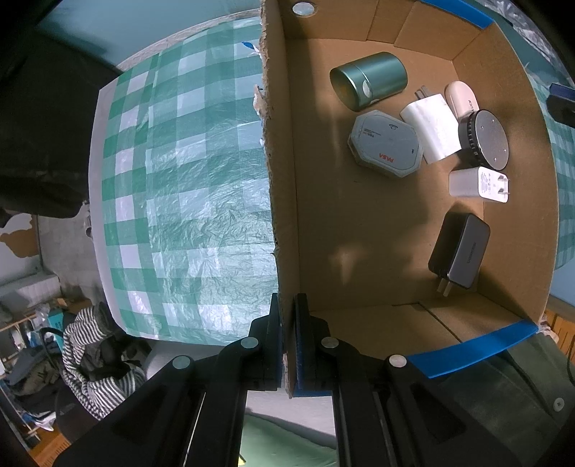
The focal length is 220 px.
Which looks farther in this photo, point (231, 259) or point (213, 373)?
point (231, 259)

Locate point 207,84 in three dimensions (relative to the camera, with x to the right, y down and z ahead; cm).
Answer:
(-8.5, -17.0, 18.2)

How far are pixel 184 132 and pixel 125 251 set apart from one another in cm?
15.7

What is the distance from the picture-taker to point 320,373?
0.067 m

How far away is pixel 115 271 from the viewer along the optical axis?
22.4cm

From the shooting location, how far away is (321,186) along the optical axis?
187mm

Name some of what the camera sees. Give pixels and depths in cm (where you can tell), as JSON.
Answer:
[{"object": "green metal tin", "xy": [368, 81], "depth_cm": 13.2}, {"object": "open cardboard box", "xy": [284, 179]}, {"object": "small white plug adapter", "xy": [479, 183]}, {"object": "green checked tablecloth", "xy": [179, 179], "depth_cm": 20.0}, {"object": "striped garment", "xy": [80, 333]}, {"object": "white charger block", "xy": [433, 133], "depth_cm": 14.4}]

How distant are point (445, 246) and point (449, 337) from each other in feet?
0.280

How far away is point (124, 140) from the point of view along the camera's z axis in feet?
0.649

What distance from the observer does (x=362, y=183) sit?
18.3 cm

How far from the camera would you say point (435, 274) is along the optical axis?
7.40 inches

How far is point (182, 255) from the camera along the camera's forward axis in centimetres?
21.1

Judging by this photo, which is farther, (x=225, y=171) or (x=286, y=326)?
(x=225, y=171)

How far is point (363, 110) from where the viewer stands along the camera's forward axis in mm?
170

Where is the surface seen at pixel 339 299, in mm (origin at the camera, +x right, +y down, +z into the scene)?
(50, 54, 199)

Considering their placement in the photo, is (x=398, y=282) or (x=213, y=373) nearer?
(x=213, y=373)

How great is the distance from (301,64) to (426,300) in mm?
274

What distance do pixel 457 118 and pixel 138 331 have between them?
45.9 cm
